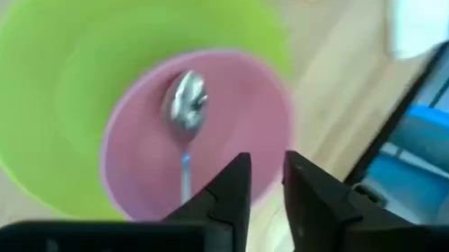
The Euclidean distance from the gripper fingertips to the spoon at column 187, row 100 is 152 mm.
